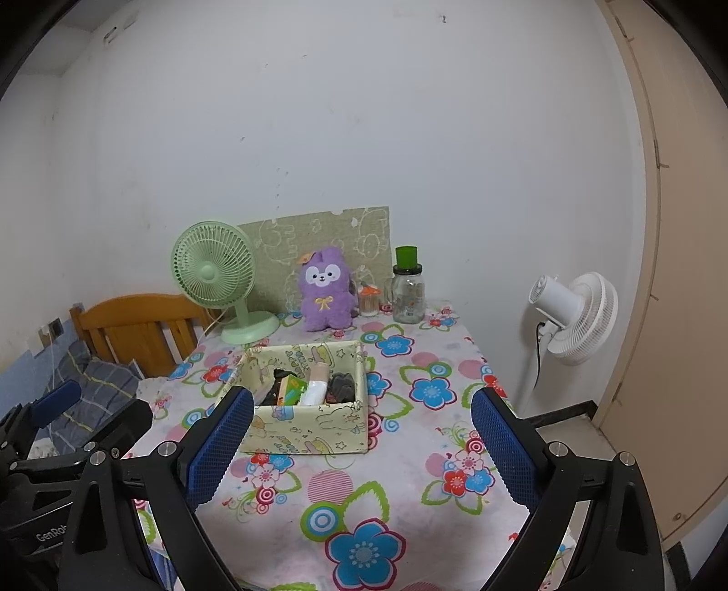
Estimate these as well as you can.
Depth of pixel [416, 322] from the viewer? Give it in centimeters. 69.0
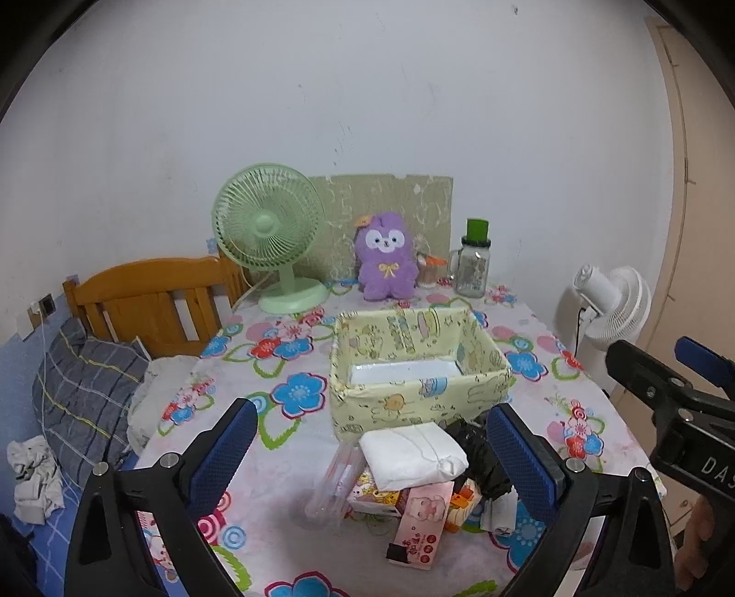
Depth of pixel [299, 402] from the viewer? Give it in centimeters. 37.7
